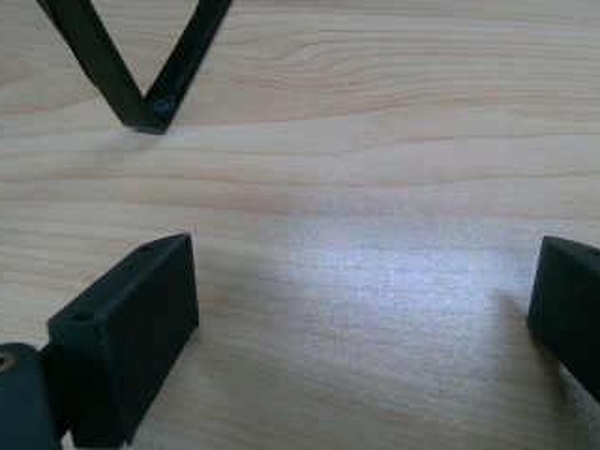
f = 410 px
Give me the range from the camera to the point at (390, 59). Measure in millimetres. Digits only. 187
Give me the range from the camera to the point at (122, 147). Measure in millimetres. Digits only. 176
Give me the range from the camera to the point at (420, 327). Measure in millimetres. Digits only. 127
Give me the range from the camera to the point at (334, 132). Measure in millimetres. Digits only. 169
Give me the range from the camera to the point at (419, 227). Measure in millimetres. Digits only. 144
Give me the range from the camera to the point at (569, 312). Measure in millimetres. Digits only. 83
